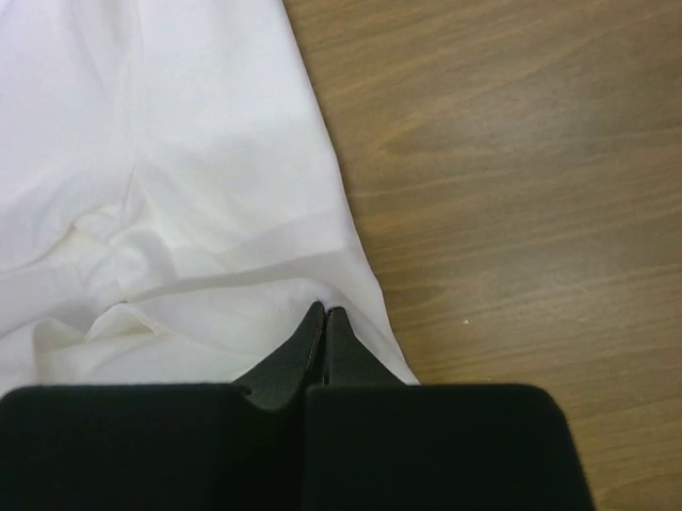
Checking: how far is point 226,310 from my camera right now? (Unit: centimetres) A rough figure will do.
Around 18 cm
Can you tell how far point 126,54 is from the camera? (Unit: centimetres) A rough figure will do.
Around 19 cm
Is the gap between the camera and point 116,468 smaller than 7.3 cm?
Yes
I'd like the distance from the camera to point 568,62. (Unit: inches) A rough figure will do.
Around 7 in
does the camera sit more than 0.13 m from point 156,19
Yes
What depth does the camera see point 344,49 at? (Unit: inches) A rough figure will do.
Around 7 in
